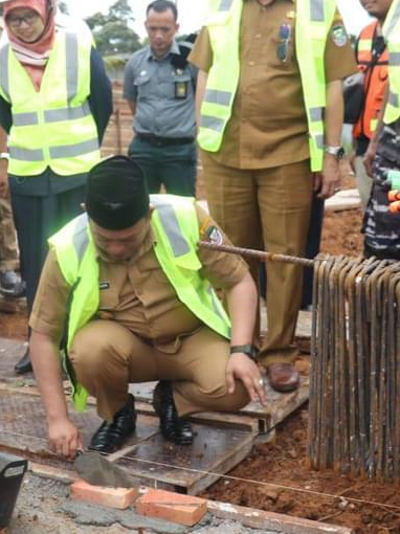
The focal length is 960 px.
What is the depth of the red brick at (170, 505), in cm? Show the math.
Endpoints: (135, 500), (206, 514)
Real size: about 25.4 cm
Apparent size = sqrt((206 - 135)^2 + (514 - 500)^2) = 72 px
Depth = focal length * real size / apparent size = 960 * 25.4 / 72 = 338.7 cm
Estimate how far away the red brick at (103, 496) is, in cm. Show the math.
Endpoints: (69, 490), (135, 500)
Real size: about 24.2 cm
Apparent size = sqrt((135 - 69)^2 + (500 - 490)^2) = 67 px
Depth = focal length * real size / apparent size = 960 * 24.2 / 67 = 346.7 cm
